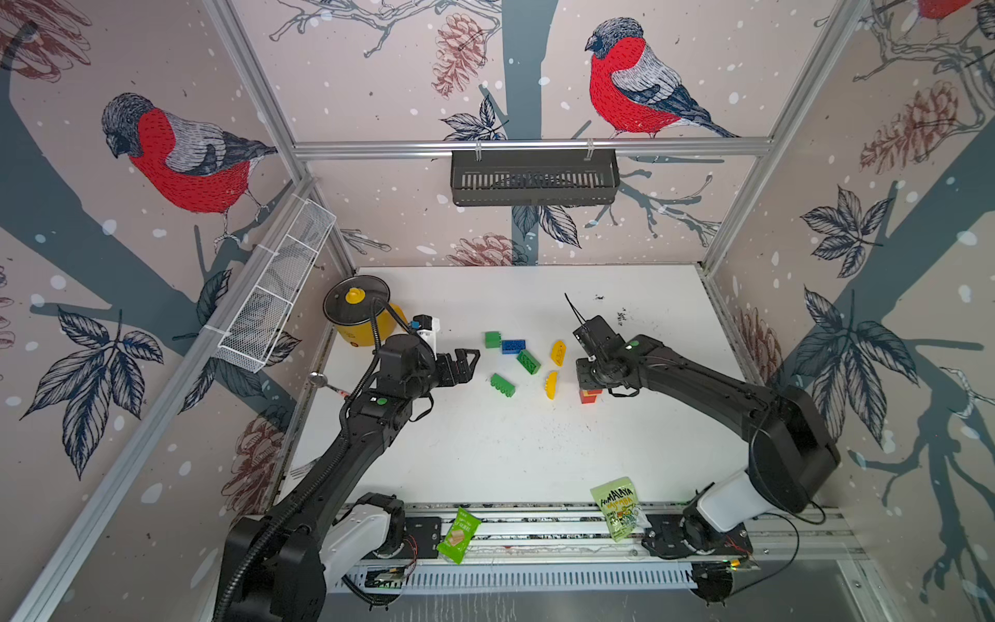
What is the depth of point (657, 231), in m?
1.185
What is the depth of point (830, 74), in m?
0.799
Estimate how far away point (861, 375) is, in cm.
69.9
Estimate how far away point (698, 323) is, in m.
1.092
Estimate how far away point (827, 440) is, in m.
0.465
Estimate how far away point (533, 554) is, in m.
0.732
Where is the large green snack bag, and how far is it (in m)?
(617, 498), 0.785 m
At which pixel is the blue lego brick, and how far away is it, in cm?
(509, 347), 101.5 cm
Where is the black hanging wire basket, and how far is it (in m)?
(588, 176), 0.954 m
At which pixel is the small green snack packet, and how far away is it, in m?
(460, 533), 0.744 m
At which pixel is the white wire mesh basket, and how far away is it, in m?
(311, 228), 1.081 m
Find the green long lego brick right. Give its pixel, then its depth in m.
(529, 363), 0.979 m
